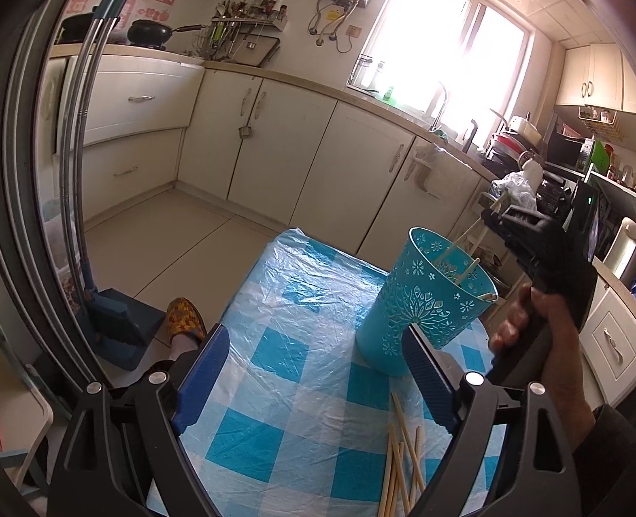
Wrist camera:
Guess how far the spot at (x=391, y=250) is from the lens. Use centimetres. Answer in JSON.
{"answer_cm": 121.9}
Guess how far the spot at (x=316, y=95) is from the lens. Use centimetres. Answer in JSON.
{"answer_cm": 93.4}
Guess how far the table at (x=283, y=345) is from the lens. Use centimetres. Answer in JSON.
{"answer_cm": 26.7}
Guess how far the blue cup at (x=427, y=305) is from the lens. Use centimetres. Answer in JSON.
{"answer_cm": 22.3}
